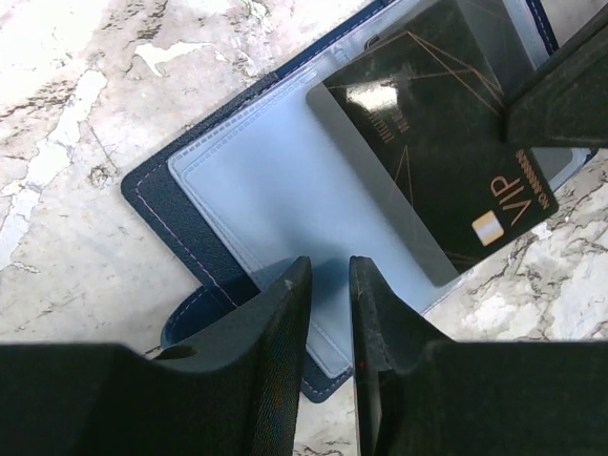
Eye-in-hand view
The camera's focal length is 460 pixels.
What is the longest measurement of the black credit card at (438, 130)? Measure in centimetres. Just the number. 8.2
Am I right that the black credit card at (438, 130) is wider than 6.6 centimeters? Nope
